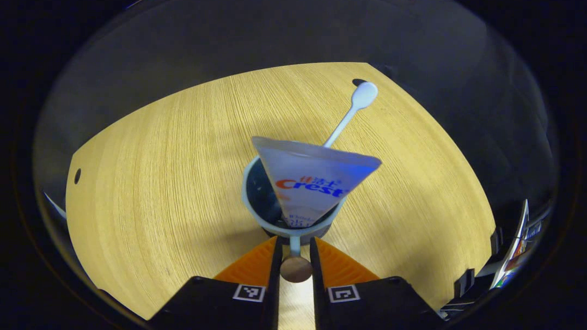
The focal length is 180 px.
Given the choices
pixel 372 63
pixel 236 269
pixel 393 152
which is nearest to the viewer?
pixel 236 269

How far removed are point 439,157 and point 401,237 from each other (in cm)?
25.8

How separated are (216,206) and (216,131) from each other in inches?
6.99

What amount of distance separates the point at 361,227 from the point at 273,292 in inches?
8.75

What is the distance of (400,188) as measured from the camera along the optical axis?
0.933 feet

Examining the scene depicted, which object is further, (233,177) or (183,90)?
(183,90)

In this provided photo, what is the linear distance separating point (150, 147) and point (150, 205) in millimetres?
162

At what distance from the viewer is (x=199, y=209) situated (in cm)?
25.6

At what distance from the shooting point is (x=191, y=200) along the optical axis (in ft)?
0.86

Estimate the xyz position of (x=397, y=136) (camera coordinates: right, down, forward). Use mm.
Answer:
(241, -74, 347)

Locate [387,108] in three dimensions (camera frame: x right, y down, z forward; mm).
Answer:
(252, -174, 397)

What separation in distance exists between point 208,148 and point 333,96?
32.4cm

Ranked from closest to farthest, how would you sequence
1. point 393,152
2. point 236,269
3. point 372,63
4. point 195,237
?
point 236,269 → point 195,237 → point 393,152 → point 372,63

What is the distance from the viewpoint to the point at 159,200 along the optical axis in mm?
257

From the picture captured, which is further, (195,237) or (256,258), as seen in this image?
(195,237)

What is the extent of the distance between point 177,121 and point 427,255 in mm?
645

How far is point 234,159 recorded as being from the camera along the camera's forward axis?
305mm

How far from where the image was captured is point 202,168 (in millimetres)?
294

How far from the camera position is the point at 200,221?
24.6 centimetres

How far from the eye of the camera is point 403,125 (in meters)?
0.37

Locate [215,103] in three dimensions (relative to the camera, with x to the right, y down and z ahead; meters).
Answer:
(-0.194, -0.174, 0.381)

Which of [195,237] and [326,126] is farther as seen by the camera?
[326,126]

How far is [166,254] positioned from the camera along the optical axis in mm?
207
